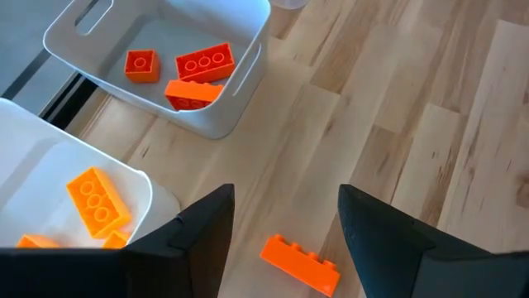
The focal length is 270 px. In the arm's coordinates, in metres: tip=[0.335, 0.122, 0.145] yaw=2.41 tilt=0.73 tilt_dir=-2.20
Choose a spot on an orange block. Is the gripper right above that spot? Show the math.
Orange block: pixel (299, 264)
Going straight down, the gripper lands at: (292, 232)
Gap right in the picture ≈ 0.005 m
Gap up in the picture ≈ -0.028 m
Picture right, in the arm's axes = (cos(yaw), sin(yaw)) = (cos(2.41), sin(2.41)) = (-0.744, 0.668)
Picture up, in the arm's axes = (-sin(yaw), cos(yaw)) = (-0.668, -0.744)
Move = gap right * picture right + gap up * picture up = 0.005 * (-0.744, 0.668) + (-0.028) * (-0.668, -0.744) = (0.015, 0.024) m
New position = tip + move = (0.335, 0.122) + (0.015, 0.024) = (0.350, 0.146) m
Length of the move = sqrt(0.015^2 + 0.024^2) = 0.028 m
Lined up (within 0.02 m)? 0.028 >= 0.02, so no
